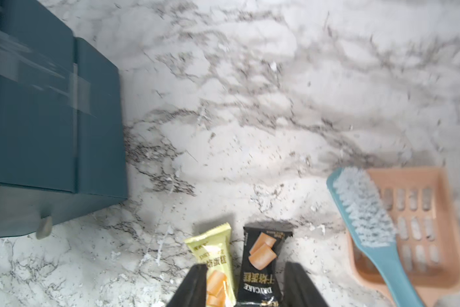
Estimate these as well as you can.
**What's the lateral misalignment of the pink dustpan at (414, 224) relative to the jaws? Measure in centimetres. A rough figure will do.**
17 centimeters right

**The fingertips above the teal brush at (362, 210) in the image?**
no

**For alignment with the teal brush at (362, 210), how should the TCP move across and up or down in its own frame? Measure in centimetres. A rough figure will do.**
11 centimeters right, 4 centimeters down

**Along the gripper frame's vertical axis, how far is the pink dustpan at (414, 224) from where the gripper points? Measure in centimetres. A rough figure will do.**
6 centimeters down

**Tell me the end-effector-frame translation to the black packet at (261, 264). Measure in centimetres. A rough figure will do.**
2 centimeters right, 10 centimeters down, 8 centimeters forward

